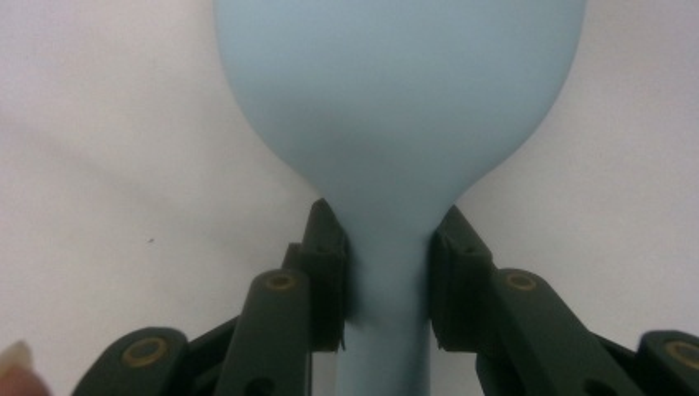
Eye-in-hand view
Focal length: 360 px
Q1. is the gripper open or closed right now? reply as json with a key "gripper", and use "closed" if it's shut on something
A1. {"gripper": "closed"}

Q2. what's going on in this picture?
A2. a dark gripper is holding a smooth light blue object by its narrow handle, with the wide rounded end pointing away, over a plain pale surface.

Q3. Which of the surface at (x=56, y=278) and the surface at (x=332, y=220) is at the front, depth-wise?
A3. The surface at (x=332, y=220).

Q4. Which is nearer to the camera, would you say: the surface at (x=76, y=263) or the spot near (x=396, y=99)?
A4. The spot near (x=396, y=99).

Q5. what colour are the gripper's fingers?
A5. black or dark grey

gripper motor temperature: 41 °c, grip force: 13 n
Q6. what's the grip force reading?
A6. the grip force is 13 n.

